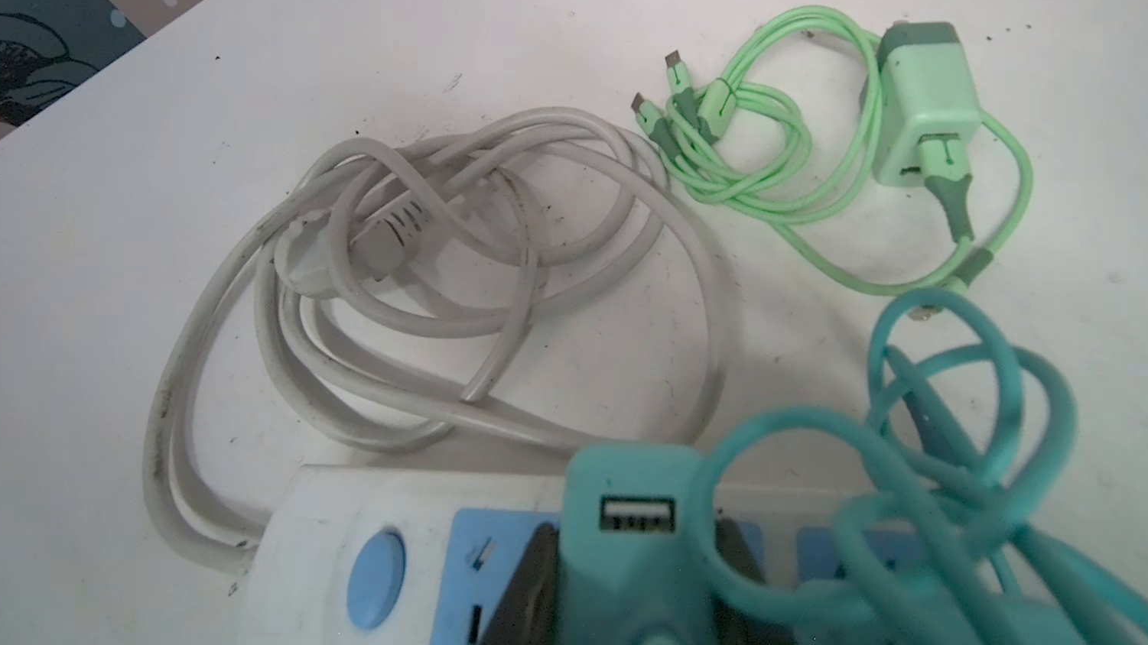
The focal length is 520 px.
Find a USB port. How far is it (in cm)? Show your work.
Location: (630, 516)
Opposite edges: (600, 514), (675, 515)
Size in the image = sqrt((675 - 600)^2 + (515 - 514)^2) = 75 px
Physical size: about 1.1 cm
Depth = focal length * physical size / size in the image = 520 * 1.1 / 75 = 7.6 cm
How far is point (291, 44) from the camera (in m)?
0.284
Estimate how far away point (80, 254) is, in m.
0.227
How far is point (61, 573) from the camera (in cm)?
16.6
